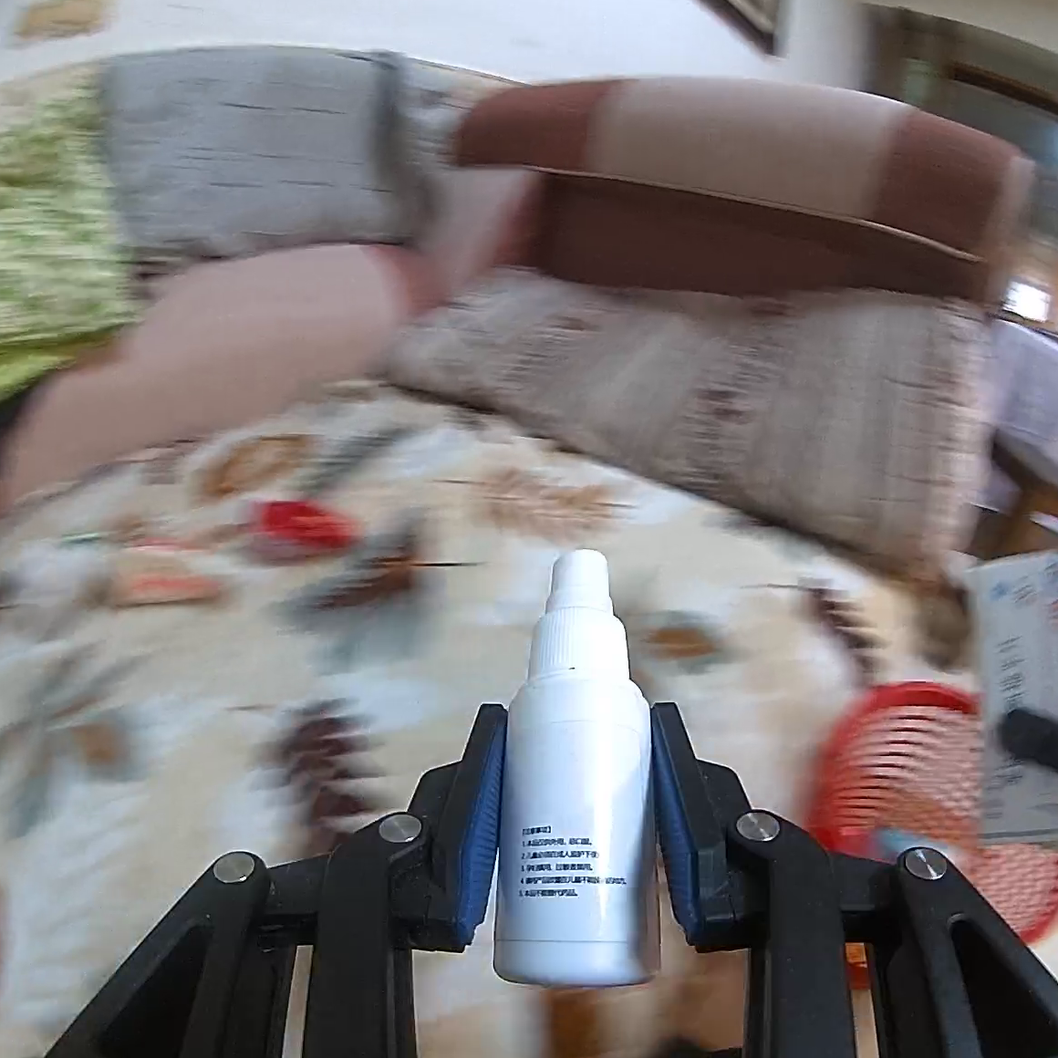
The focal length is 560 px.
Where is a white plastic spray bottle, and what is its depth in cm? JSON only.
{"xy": [575, 867], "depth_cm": 8.2}
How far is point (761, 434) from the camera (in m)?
0.52
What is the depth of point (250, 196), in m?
0.55
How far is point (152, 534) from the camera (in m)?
0.37
